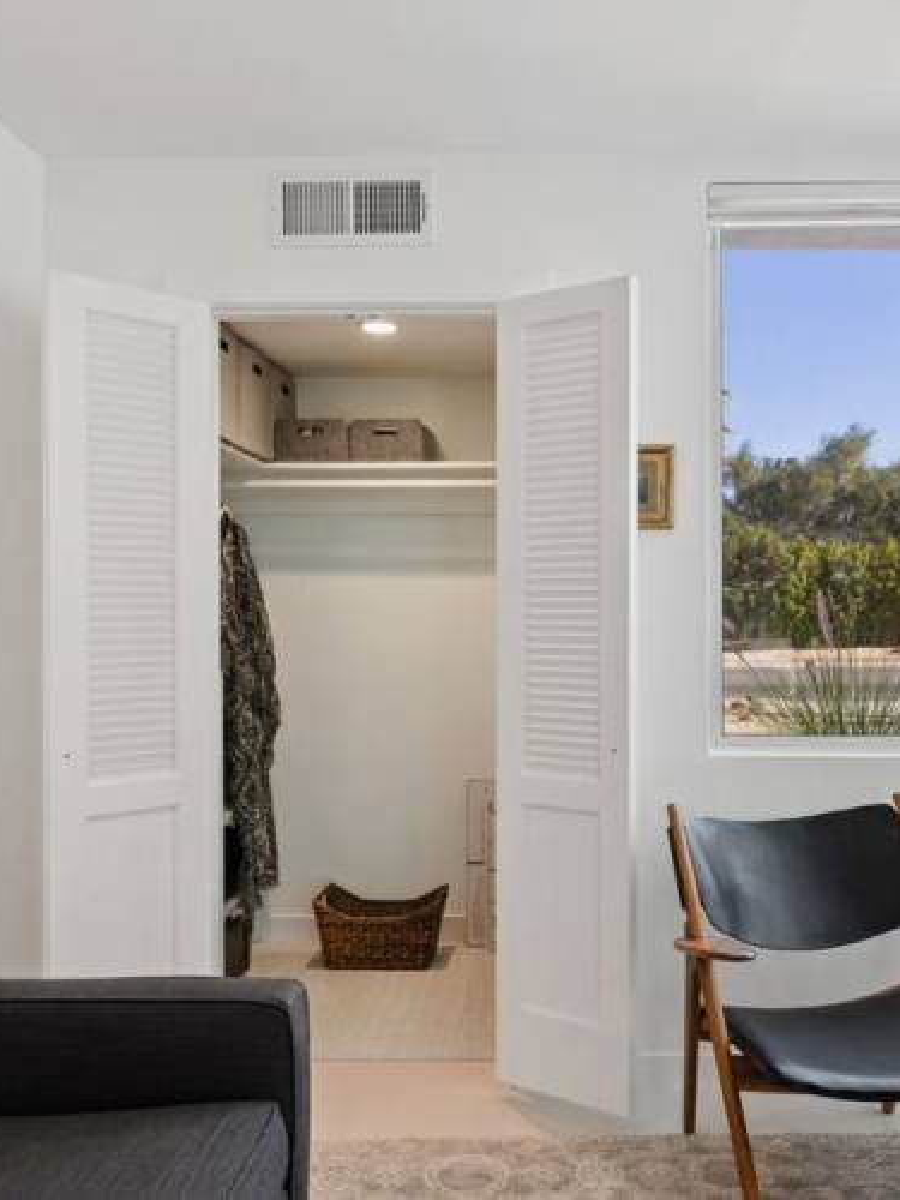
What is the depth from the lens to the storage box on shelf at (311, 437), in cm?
439.8
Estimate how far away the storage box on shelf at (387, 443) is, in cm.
435.2
